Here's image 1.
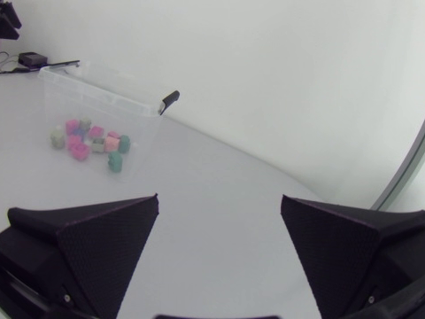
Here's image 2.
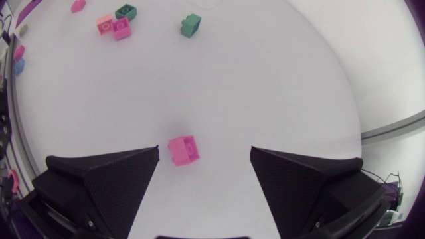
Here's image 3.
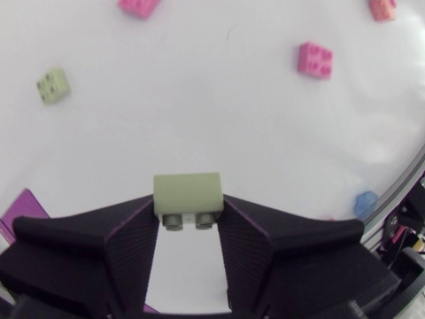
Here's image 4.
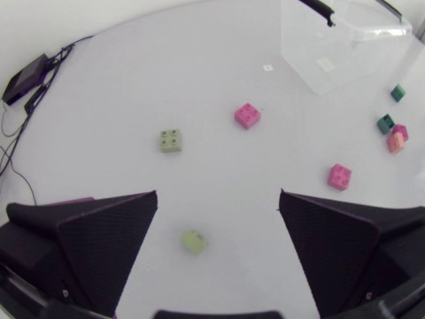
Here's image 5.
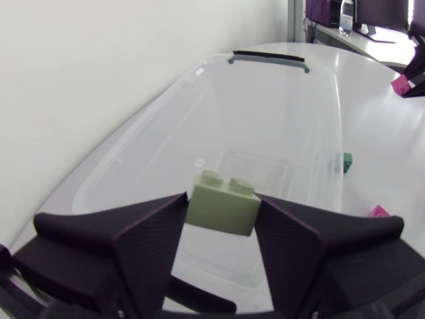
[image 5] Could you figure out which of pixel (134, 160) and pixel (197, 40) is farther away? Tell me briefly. Pixel (197, 40) is further.
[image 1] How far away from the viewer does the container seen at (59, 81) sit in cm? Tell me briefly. It's roughly 26.0 cm from the lens.
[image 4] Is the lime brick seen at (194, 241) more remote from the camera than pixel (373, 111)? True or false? False
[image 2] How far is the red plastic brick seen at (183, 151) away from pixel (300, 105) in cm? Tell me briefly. Looks like 25.2 cm.
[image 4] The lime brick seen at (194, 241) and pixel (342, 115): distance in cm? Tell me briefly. Around 33.6 cm, point to point.
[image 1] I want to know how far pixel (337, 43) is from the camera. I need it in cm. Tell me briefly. Roughly 51.3 cm from the viewpoint.
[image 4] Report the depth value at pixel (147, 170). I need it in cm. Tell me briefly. Pixel (147, 170) sits about 31.6 cm away.
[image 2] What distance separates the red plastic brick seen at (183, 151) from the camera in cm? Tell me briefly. About 15.9 cm.
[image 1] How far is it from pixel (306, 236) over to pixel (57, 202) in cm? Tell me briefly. Around 36.3 cm.
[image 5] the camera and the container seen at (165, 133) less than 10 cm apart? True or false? False
